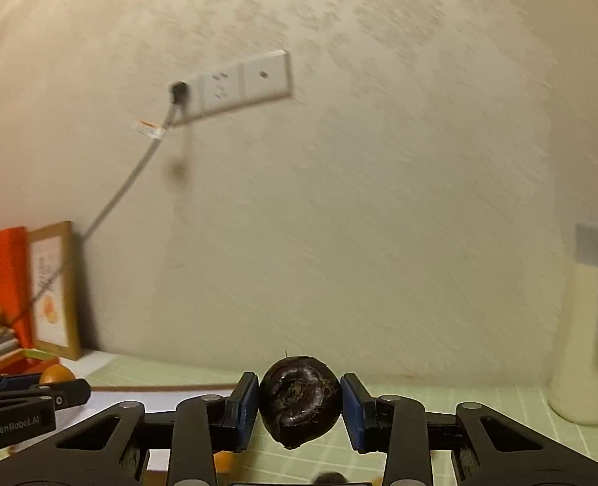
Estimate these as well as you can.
Depth-wise, of the surface at (219, 114) and the surface at (268, 398), the nearer is the surface at (268, 398).
The surface at (459, 186) and the surface at (336, 336) differ in depth, and the closer of them is the surface at (459, 186).
Taking depth into account, the surface at (8, 400) and the surface at (336, 336) are 52.9 cm apart.
Of the two, the surface at (8, 400) and the surface at (249, 342), the farther is the surface at (249, 342).
The distance from the camera to the surface at (223, 57) comes out to 62.9 cm.
